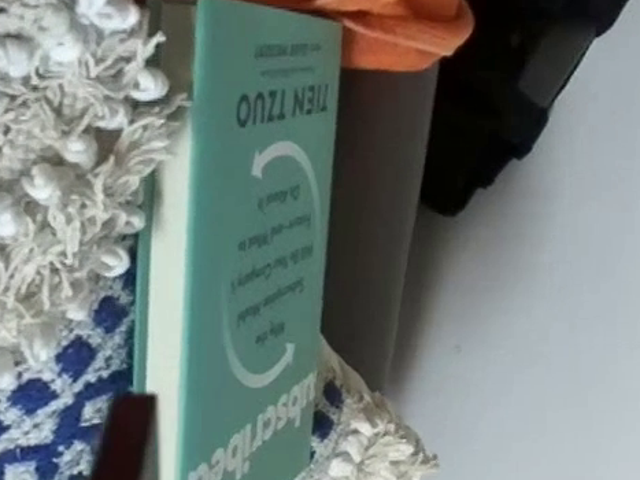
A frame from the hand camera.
depth from camera for the Subscribed book at [263, 255]
(Unit: m) ~0.458 meters
depth from camera for pixel [148, 136]
(Unit: m) ~0.361 meters
depth from camera for pixel [616, 124]
(Unit: m) ~1.022 meters
